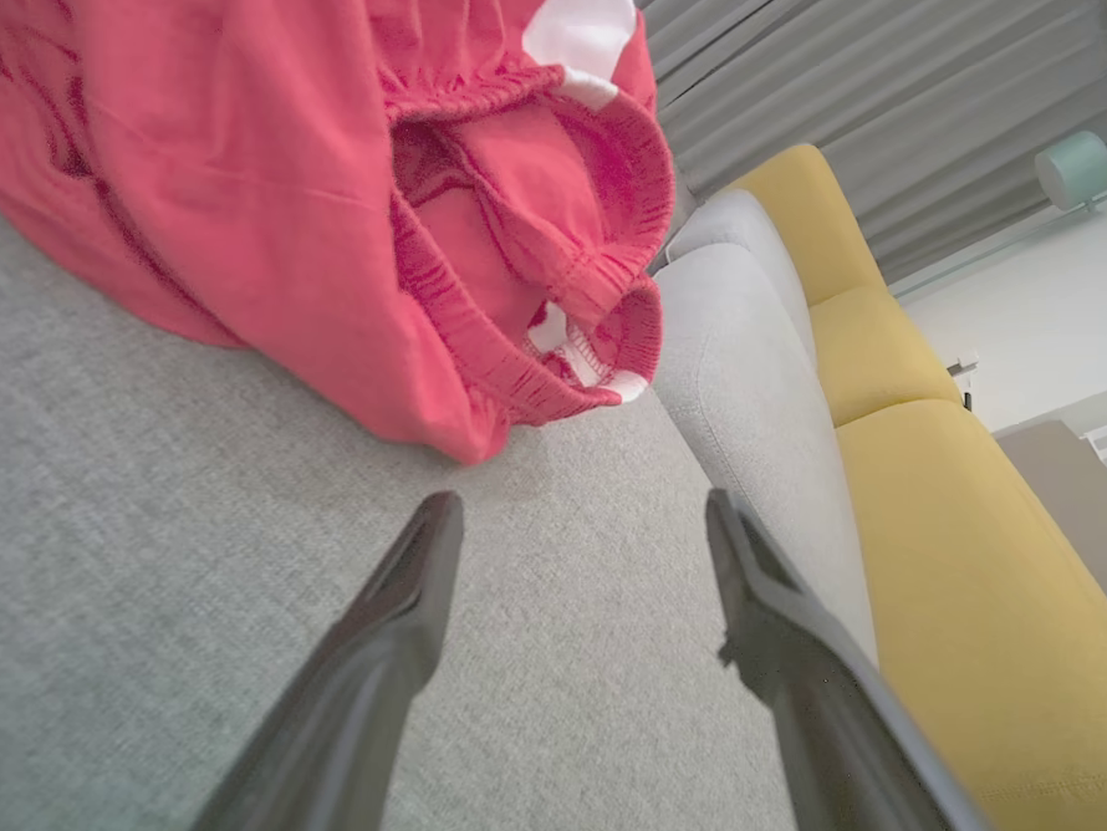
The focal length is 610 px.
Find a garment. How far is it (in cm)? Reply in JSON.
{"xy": [306, 198], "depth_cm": 12.4}
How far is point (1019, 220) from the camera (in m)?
3.13
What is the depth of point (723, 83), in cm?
312.2
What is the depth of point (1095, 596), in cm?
90.8
